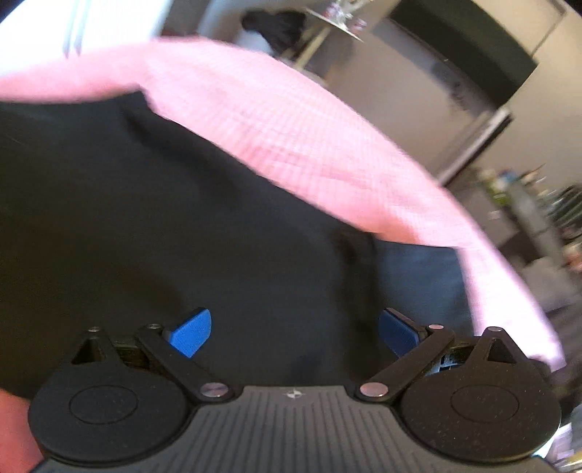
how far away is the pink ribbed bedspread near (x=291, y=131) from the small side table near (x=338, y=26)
155.3 centimeters
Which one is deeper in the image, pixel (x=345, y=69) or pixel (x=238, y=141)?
Pixel (x=345, y=69).
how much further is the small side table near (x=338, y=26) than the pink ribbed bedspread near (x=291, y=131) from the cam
My estimate is 90.0 centimeters.
